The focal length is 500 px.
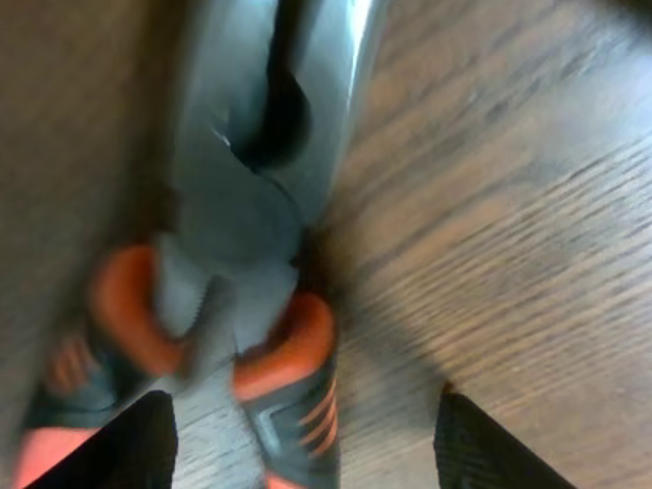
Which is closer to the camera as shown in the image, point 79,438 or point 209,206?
point 209,206

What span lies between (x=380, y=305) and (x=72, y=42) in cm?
6.2

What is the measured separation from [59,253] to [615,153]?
88mm

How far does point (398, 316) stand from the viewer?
0.09 metres

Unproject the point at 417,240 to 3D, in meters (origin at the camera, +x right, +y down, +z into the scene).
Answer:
(0.014, -0.001, 0.080)

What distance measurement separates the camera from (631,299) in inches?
3.35

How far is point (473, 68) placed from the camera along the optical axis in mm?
66

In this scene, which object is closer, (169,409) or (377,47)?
(377,47)

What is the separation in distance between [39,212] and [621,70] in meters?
0.09

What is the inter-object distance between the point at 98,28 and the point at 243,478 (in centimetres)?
9.7

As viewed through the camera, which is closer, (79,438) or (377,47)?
(377,47)

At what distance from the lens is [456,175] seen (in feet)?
0.24

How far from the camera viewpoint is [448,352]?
92mm

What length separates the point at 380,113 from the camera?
0.07 meters

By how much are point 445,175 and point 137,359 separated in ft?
0.19

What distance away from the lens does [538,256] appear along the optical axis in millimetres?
81

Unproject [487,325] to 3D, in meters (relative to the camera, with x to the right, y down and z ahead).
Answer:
(0.028, 0.014, 0.089)

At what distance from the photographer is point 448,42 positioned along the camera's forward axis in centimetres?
6.5

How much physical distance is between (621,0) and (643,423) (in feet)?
0.26

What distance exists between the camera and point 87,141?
0.07 m

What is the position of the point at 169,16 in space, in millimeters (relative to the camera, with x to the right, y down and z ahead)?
(-20, -30, 63)
